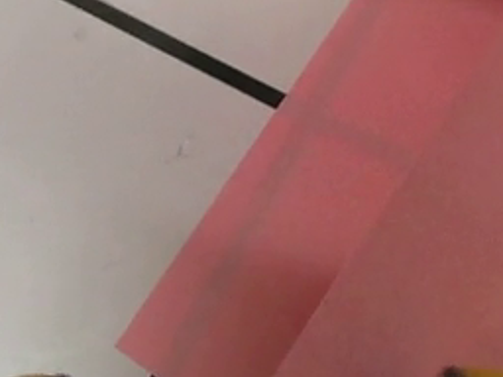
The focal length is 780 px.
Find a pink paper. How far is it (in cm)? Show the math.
Position in the image: (338, 148)
Endpoints: (267, 126), (384, 206)
Size in pixels = sqrt((384 - 267)**2 + (206 - 126)**2) = 142 px
Actual size ~ 2.8 cm
Depth = focal length * actual size / size in pixels = 780 * 2.8 / 142 = 15.4 cm
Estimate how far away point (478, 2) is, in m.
0.163
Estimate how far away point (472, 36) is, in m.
0.161
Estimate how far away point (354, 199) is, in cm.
15.3
